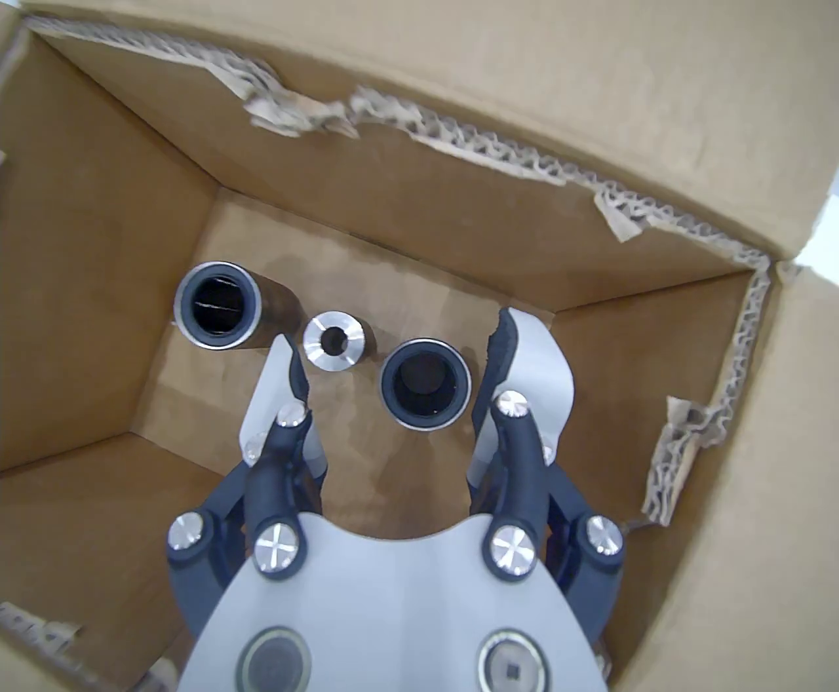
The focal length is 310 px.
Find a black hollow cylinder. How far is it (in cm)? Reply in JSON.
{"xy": [225, 306], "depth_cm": 19.5}
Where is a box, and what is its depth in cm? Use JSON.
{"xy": [624, 173], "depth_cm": 8.5}
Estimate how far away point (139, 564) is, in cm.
14.4
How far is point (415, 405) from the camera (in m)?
0.183
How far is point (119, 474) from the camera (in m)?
0.196
